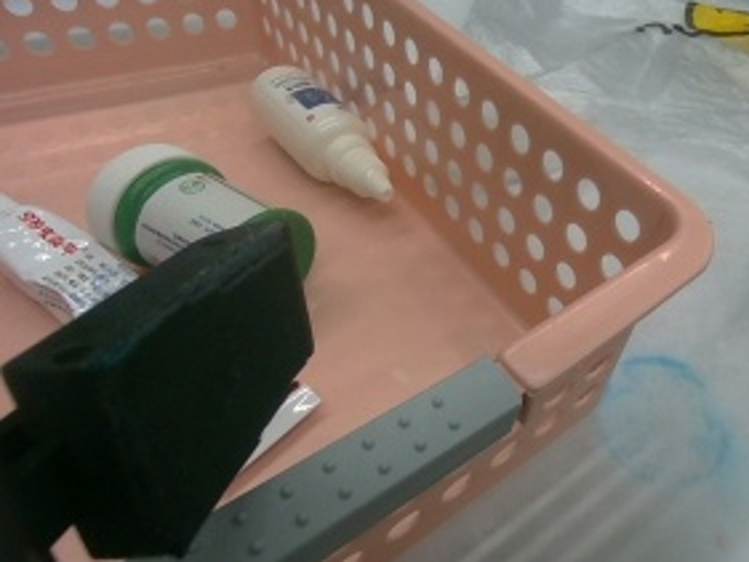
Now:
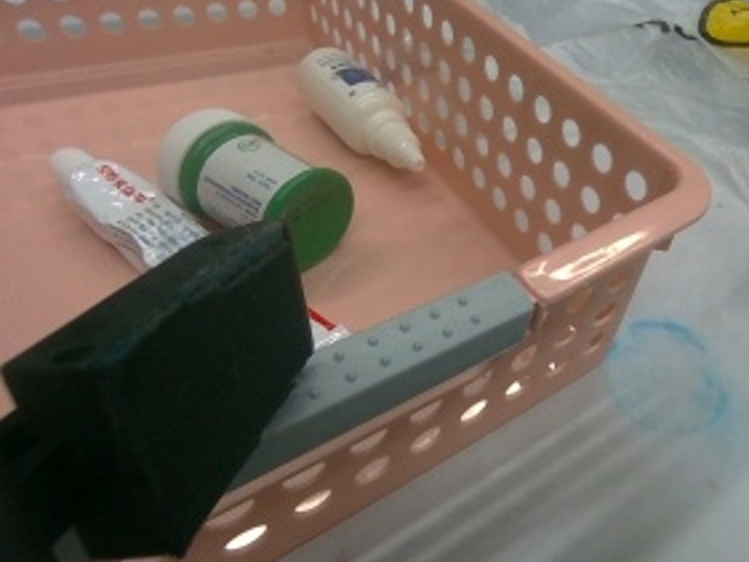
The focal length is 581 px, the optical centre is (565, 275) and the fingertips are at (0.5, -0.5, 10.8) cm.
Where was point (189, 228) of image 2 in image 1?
[128, 282]
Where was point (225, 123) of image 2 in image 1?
[166, 161]
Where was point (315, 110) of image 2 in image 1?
[271, 134]
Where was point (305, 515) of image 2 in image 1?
out of view
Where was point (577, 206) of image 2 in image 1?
[562, 244]
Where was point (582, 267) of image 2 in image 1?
[573, 342]
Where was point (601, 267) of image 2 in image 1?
[593, 343]
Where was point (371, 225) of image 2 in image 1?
[337, 261]
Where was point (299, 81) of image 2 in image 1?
[252, 102]
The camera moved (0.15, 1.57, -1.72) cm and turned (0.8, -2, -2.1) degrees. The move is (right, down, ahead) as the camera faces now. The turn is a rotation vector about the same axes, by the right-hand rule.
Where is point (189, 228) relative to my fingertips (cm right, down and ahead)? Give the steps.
In image 1: (128, 282)
Lens distortion: small
Corrected for the turn = (128, 282) rotated by (-0.8, 2, 2.1) degrees = (159, 275)
Shift in y = 275 - 228 = 47 px
Pixels from centre = 275 - 275 = 0 px
Depth = (focal length · move down - pixels from centre · move ahead) / shift = (581 · 1.57 - 0 · (-1.72)) / 47 = (912.17 - 0) / 47 = 912.17 / 47 = 19.4 cm
Right of the camera = (x - centre x) · depth / focal length = (189 - 565) · 19.4 / 581 = -12.6 cm
Down from the camera = (y - centre y) · depth / focal length = (228 - 275) · 19.4 / 581 = -1.6 cm
From the fingertips = (right, down, depth) - fingertips = (-12.6, -1.6, 19.4) - (0.5, -0.5, 10.8) = (-13.1, -1.1, 8.6) cm
Would closing now pinch that exact spot? no
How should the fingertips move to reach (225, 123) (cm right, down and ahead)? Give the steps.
In image 1: (166, 161)
Lens distortion: small
Corrected for the turn = (166, 161) rotated by (-0.8, 2, 2.1) degrees = (200, 158)
Shift in y = 158 - 123 = 35 px
Pixels from centre = 158 - 275 = -117 px
Depth = (focal length · move down - pixels from centre · move ahead) / shift = (581 · 1.57 - (-117) · (-1.72)) / 35 = (912.17 - 201.24) / 35 = 710.93 / 35 = 20.3 cm
Right of the camera = (x - centre x) · depth / focal length = (225 - 565) · 20.3 / 581 = -11.9 cm
Down from the camera = (y - centre y) · depth / focal length = (123 - 275) · 20.3 / 581 = -5.3 cm
From the fingertips = (right, down, depth) - fingertips = (-11.9, -5.3, 20.3) - (0.5, -0.5, 10.8) = (-12.4, -4.8, 9.5) cm
Would closing now pinch that exact spot? no
